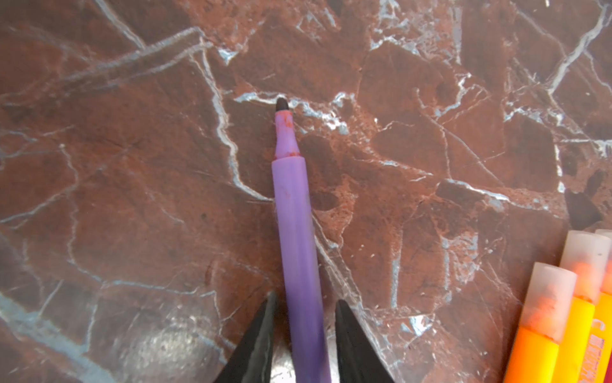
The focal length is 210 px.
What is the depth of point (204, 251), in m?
0.094
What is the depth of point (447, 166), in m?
0.118
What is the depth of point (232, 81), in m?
0.099
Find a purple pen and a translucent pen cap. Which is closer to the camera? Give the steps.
Purple pen: pixel (294, 213), depth ≈ 8.7 cm
Translucent pen cap: pixel (545, 314), depth ≈ 11.2 cm
Compare the depths: 8.7 < 11.2
Answer: purple pen
